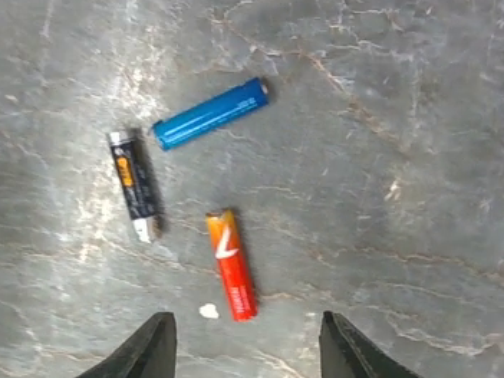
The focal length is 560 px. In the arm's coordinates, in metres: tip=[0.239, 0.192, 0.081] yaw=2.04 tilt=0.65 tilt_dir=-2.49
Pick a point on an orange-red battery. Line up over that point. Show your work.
Orange-red battery: at (223, 230)
Going straight down, the gripper lands at: (272, 259)
Offset right in the image: about -0.017 m
Offset up in the image: about 0.013 m
Image right, in the arm's axes = (cos(yaw), sin(yaw)) = (cos(2.04), sin(2.04)) = (-0.452, 0.892)
Image up, in the arm's axes = (-sin(yaw), cos(yaw)) = (-0.892, -0.452)
Move = offset right * image right + offset up * image up = -0.017 * (-0.452, 0.892) + 0.013 * (-0.892, -0.452) = (-0.004, -0.021) m
Target = tip + move = (0.239, 0.192) + (-0.004, -0.021) = (0.235, 0.171) m
Distance to move = sqrt((-0.004)^2 + (-0.021)^2) = 0.021 m
Lined up before moving (within 0.02 m)? 0.021 >= 0.02, so no
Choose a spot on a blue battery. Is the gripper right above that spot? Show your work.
Blue battery: at (246, 98)
Going straight down, the gripper lands at: (272, 259)
Offset right in the image: about -0.008 m
Offset up in the image: about 0.060 m
Image right, in the arm's axes = (cos(yaw), sin(yaw)) = (cos(2.04), sin(2.04)) = (-0.452, 0.892)
Image up, in the arm's axes = (-sin(yaw), cos(yaw)) = (-0.892, -0.452)
Move = offset right * image right + offset up * image up = -0.008 * (-0.452, 0.892) + 0.060 * (-0.892, -0.452) = (-0.050, -0.034) m
Target = tip + move = (0.239, 0.192) + (-0.050, -0.034) = (0.189, 0.158) m
Distance to move = sqrt((-0.050)^2 + (-0.034)^2) = 0.060 m
Lined up (within 0.02 m)? 0.060 >= 0.02, so no
